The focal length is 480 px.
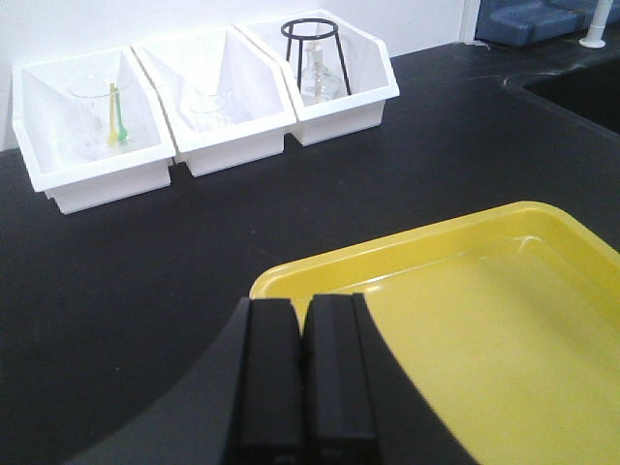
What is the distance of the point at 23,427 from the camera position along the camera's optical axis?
368mm

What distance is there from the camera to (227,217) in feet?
1.835

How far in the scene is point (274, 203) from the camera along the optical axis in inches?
22.66

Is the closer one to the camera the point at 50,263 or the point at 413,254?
the point at 413,254

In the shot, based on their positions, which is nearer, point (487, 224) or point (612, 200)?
point (487, 224)

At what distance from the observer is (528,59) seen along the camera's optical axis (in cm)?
87.6

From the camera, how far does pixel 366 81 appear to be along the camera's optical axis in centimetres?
70.7

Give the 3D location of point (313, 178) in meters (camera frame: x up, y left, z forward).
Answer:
(0.043, -0.018, 0.613)

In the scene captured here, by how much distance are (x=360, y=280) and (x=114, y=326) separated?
0.770ft

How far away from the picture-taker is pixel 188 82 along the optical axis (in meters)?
0.757

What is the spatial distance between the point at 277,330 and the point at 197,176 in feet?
1.789

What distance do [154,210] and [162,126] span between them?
3.98 inches

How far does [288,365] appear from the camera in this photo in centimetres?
9.1

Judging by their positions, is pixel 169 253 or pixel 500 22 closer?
pixel 169 253

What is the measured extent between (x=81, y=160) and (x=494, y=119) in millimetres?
598

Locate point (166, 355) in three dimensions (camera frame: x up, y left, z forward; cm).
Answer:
(-12.3, 11.5, 41.4)

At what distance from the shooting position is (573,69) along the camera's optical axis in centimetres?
83.7

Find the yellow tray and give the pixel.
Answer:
(504, 330)
